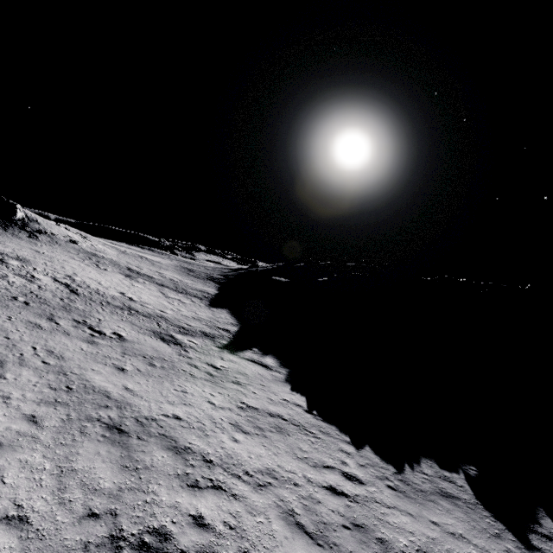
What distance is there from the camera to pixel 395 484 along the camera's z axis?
934 cm

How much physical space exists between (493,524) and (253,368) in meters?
11.8

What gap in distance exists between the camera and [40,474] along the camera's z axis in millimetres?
6535

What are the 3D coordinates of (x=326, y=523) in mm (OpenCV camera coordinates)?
(1304, 6475, 7258)

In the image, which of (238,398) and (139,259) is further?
(139,259)

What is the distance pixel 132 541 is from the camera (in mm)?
5648

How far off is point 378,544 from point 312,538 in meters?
1.76

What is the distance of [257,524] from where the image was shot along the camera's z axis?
6.75 meters

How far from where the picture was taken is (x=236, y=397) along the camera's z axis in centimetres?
1291

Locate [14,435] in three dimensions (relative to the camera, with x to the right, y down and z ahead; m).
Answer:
(-6.94, 4.22, 7.31)

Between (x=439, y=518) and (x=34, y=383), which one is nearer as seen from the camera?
(x=439, y=518)

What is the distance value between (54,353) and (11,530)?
26.4 feet

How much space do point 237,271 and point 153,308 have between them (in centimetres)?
4706

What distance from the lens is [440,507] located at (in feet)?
28.5

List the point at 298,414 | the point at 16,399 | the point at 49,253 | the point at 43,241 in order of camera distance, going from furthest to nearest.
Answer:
1. the point at 43,241
2. the point at 49,253
3. the point at 298,414
4. the point at 16,399

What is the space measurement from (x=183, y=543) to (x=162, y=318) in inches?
699

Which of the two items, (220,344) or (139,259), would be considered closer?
(220,344)

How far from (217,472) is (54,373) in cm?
743

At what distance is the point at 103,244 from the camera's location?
52219 millimetres

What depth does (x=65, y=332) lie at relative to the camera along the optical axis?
14125mm

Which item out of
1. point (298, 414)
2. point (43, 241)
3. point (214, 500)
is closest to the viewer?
point (214, 500)

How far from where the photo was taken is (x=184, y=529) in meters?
6.16

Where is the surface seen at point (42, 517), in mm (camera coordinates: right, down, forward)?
(-4795, 4936, 5672)
